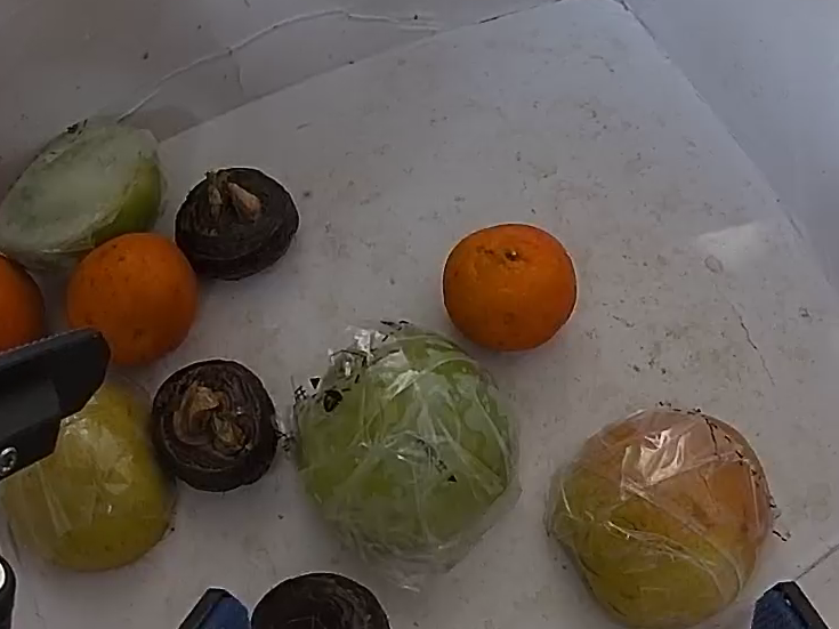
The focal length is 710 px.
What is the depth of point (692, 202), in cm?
24.1
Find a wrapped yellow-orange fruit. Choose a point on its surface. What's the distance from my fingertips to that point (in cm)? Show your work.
Where the fingertips would meet: pixel (510, 607), depth ≈ 12.9 cm
Wrapped yellow-orange fruit: pixel (666, 521), depth ≈ 17.6 cm
Ahead = object depth - fingertip depth = 17.6 - 12.9 = 4.7 cm
Right of the fingertips ≈ 4.0 cm
Down from the fingertips ≈ -0.9 cm
Straight-line distance = √(ahead² + right² + down²) = √(4.7² + 4.0² + (-0.9)²) = 6.2 cm
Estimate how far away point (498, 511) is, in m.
0.20
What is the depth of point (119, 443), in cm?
18.1
